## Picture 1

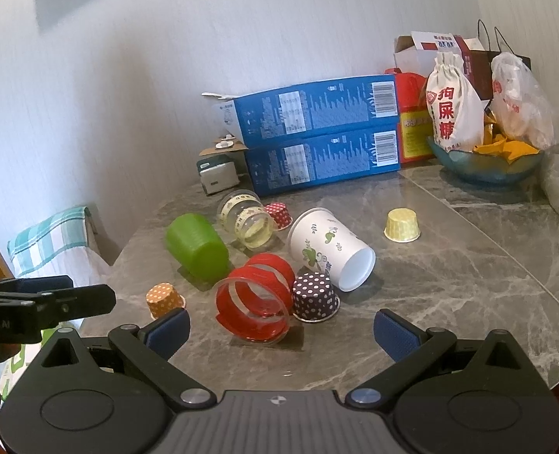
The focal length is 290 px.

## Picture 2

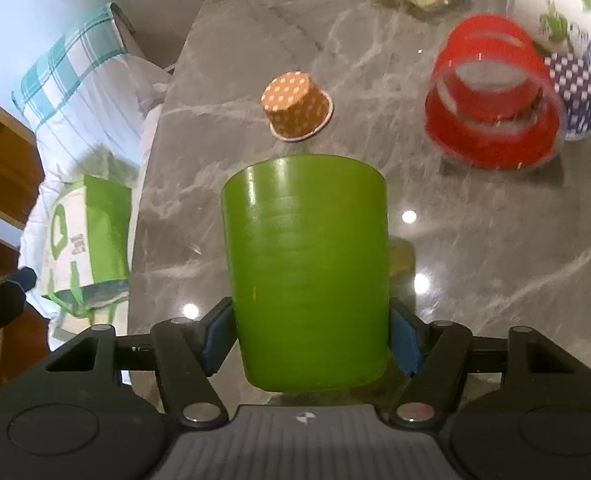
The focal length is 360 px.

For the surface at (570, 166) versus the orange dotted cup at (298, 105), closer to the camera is the surface at (570, 166).
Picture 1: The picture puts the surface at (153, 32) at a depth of sixty-two centimetres.
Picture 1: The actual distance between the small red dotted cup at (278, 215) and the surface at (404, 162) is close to thirty-three centimetres.
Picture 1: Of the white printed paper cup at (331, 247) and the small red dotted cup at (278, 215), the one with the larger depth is the small red dotted cup.
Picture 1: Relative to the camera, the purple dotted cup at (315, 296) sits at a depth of twenty-six centimetres.
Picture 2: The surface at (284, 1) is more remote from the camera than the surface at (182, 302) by eleven centimetres.
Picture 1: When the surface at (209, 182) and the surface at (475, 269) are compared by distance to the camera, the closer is the surface at (475, 269).
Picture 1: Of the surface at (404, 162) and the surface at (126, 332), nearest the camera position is the surface at (126, 332).
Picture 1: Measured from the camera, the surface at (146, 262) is forty-six centimetres away.
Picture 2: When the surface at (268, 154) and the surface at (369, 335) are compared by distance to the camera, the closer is the surface at (369, 335).
